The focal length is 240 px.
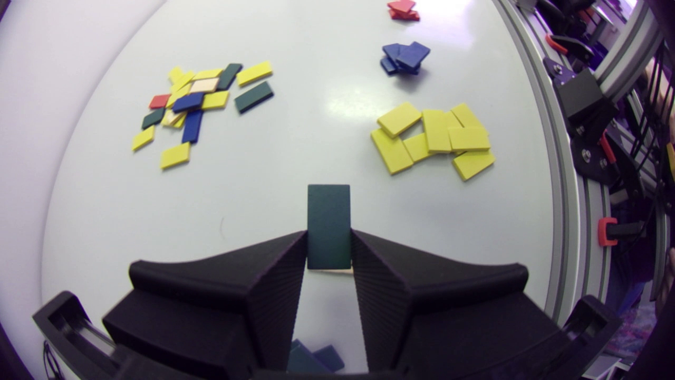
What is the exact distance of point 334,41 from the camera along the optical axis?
264mm

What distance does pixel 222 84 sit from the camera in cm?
25.3

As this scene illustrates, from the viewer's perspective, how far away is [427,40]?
252mm

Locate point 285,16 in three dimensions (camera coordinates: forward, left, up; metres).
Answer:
(0.302, 0.064, 0.235)

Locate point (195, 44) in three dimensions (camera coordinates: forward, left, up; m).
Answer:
(0.313, 0.218, 0.214)

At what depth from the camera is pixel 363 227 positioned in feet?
0.595

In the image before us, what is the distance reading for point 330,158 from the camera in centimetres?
20.6

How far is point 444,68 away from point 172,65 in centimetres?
39.5

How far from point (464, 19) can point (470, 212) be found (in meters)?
0.300

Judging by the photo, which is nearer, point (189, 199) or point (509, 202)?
point (509, 202)

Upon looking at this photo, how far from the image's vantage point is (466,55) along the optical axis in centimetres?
23.8

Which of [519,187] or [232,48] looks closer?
[519,187]

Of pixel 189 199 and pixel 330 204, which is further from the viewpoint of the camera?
pixel 189 199

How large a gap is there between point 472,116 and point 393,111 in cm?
8.2

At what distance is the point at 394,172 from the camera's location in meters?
0.190

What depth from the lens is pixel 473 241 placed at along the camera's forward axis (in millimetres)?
164

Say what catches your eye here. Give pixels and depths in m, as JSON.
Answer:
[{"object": "green brick", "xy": [329, 221], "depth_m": 0.142}]

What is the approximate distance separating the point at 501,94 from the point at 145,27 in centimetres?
78.9
